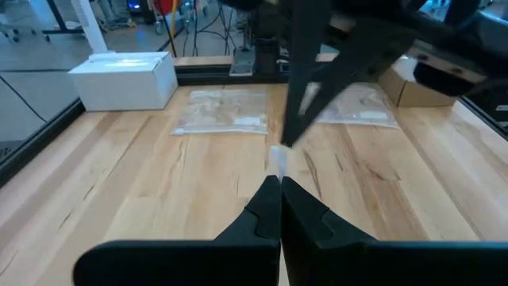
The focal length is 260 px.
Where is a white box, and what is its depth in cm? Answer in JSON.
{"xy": [125, 80], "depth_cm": 45.8}
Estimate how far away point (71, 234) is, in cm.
28.6
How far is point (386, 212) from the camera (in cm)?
29.2
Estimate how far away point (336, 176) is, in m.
0.338
